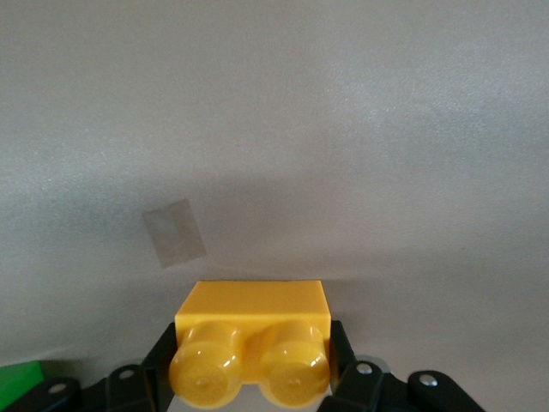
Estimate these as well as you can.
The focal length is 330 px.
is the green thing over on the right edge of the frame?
No, it's on the left.
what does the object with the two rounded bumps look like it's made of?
It looks like shiny, hard plastic.
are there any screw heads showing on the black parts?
Yes, several.
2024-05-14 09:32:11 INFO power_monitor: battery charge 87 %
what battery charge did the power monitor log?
It logged a battery charge of 87 %.
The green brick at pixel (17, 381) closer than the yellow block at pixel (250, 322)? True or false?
false
